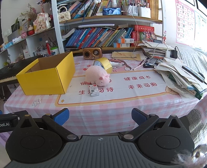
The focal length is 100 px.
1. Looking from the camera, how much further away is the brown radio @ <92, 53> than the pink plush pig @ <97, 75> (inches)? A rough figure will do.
11
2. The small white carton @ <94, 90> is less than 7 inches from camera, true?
No
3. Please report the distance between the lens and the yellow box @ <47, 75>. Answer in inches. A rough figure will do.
13
